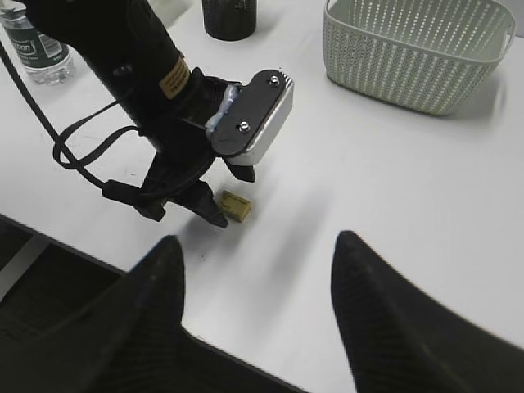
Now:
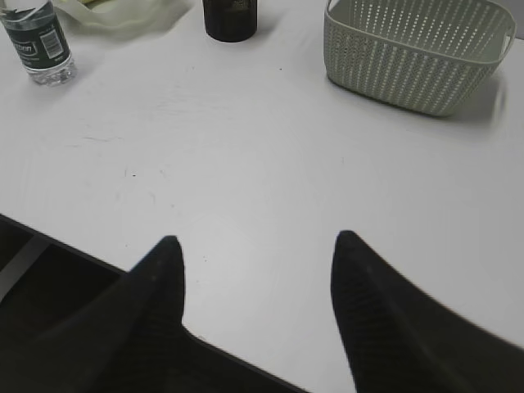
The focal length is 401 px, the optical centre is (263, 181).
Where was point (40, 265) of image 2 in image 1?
[40, 265]
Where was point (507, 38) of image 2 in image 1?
[507, 36]
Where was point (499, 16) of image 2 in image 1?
[499, 15]
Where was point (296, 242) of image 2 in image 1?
[296, 242]
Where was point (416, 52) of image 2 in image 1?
[416, 51]
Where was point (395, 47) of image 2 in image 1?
[394, 46]
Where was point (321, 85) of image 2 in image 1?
[320, 84]
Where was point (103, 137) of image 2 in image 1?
[102, 137]
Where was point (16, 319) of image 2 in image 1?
[16, 319]
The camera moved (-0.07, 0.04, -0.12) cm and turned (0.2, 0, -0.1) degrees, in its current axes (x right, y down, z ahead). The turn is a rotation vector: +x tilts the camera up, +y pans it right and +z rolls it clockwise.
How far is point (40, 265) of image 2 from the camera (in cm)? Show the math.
Same point in image 1: (40, 265)
Lens distortion: small
With the camera's turn undone = (40, 265) rotated by (-0.2, 0, 0.1) degrees = (40, 266)
Shift in y = 266 − 265 = 1 px, too small to triangulate
Depth ≈ 107.9 cm
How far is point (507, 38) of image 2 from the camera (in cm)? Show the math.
Same point in image 1: (507, 36)
Lens distortion: small
With the camera's turn undone = (507, 36) rotated by (-0.2, 0, 0.1) degrees = (507, 38)
Shift in x = 507 − 507 = 0 px, too small to triangulate
Depth ≈ 46.0 cm
